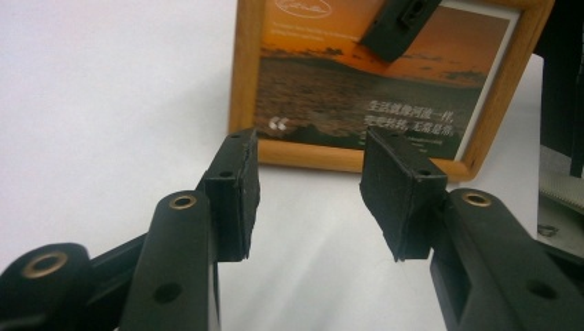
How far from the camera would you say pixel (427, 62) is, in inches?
6.9 in.
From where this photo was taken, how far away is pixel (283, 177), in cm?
18.9 cm.
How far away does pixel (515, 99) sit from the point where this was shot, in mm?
315 mm.
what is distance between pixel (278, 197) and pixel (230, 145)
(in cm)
8.5 cm.
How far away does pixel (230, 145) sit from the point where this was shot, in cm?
9.8 cm.
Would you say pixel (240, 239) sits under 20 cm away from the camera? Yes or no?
Yes.
